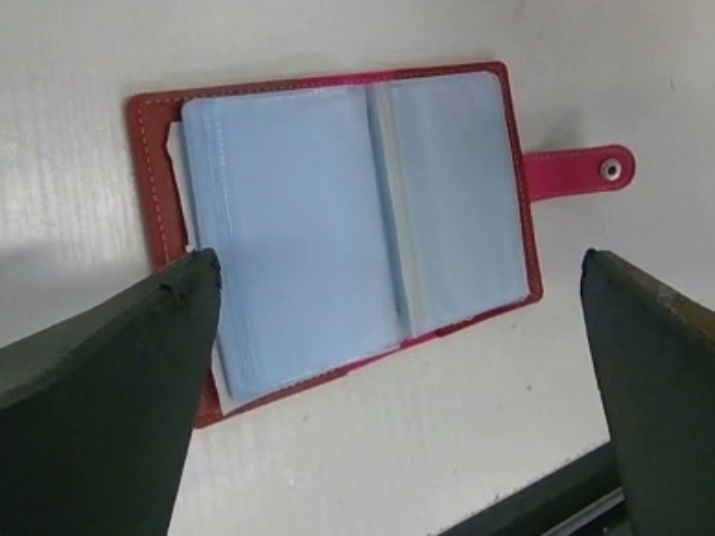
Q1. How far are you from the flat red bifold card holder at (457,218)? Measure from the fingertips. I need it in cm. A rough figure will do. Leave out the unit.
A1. 14

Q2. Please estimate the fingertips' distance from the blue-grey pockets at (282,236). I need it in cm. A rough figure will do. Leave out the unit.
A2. 10

